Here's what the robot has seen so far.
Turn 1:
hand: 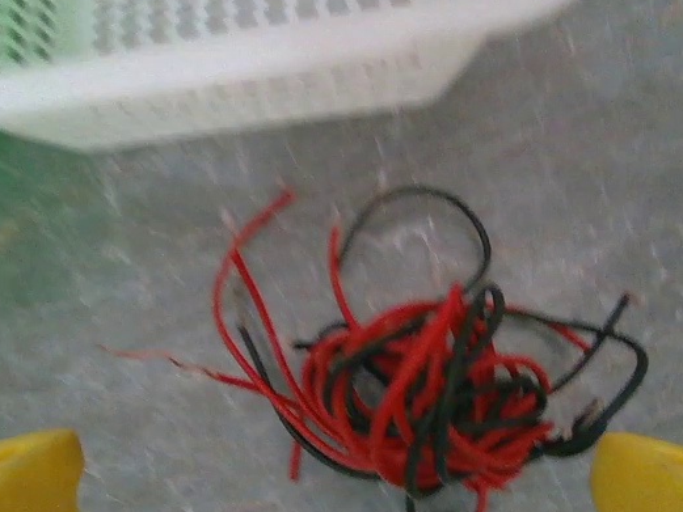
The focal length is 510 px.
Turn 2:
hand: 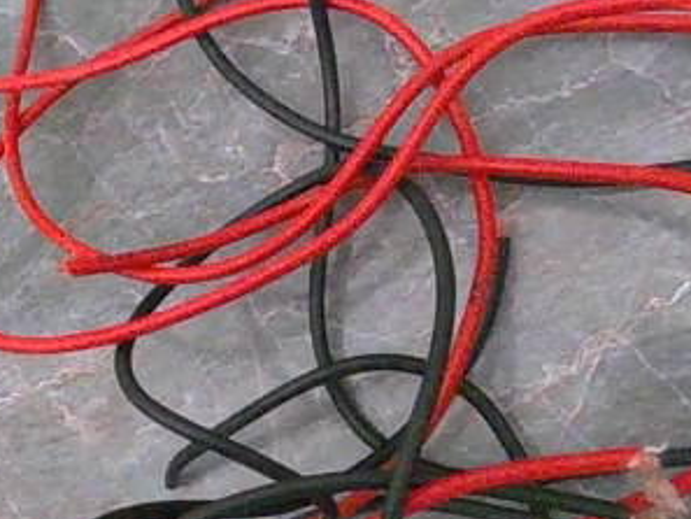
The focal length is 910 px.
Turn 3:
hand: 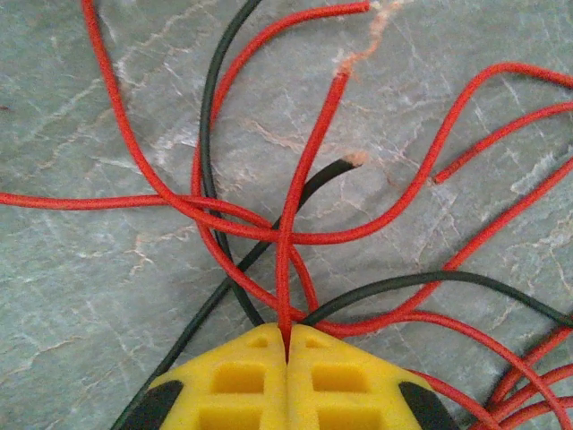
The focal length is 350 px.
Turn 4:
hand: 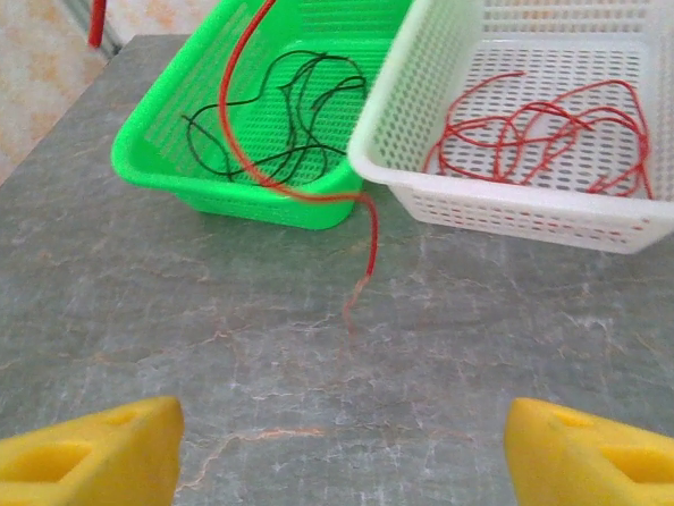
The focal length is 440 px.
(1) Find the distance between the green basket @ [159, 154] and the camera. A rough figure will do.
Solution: 47 centimeters.
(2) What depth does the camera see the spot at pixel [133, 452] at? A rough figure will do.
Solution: 7 centimeters.
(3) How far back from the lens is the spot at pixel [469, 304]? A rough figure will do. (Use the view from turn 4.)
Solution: 36 centimeters.
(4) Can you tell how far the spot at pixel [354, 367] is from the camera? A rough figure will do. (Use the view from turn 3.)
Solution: 7 centimeters.
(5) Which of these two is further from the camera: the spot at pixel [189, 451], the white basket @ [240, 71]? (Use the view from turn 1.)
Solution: The spot at pixel [189, 451].
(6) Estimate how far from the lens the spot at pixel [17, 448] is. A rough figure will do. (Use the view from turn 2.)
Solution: 21 centimeters.
